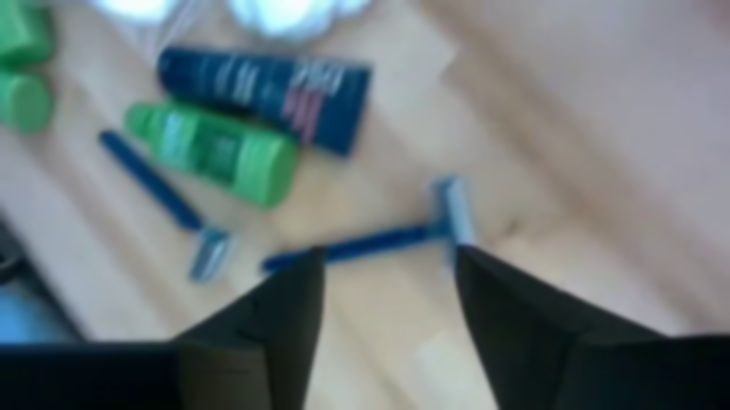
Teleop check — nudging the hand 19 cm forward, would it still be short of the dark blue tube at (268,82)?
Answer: No.
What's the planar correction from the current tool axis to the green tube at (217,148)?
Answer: 8.1 cm to the left, then 1.8 cm up.
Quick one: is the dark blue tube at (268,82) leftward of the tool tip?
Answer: Yes.
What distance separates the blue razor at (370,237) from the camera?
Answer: 18.5 cm.
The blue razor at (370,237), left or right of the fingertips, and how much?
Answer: 0.7 cm to the left.
